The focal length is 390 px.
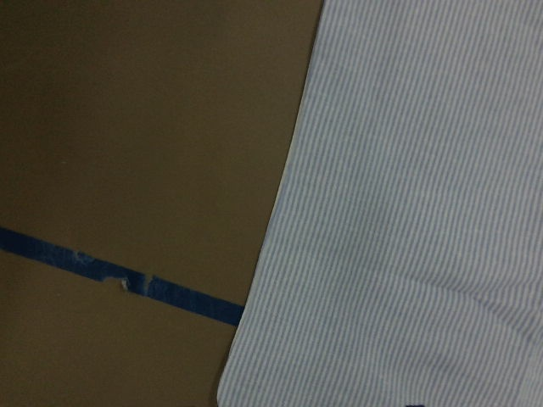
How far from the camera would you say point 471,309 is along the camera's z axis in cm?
18.3

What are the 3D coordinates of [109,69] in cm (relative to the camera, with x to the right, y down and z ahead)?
(-7.5, -6.3, 18.1)

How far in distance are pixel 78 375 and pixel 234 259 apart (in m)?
0.09

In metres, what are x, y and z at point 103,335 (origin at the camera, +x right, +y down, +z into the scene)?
(-0.078, 0.060, 0.183)

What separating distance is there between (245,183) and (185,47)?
0.07 meters

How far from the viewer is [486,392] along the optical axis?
183 mm

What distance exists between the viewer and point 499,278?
181 mm

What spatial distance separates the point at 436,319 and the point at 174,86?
16.2 cm

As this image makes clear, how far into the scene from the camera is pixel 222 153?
0.598 ft

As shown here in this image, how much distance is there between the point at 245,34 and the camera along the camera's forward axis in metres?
0.18

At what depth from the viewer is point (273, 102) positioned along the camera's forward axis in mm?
182

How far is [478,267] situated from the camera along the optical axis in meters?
0.18

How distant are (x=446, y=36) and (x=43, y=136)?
191 millimetres

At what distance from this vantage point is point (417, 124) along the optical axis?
0.600 feet

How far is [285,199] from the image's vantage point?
0.601 feet

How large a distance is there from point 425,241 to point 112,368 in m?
0.16

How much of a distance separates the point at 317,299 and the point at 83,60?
0.15 metres

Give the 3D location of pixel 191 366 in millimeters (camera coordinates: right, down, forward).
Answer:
(-37, 75, 183)
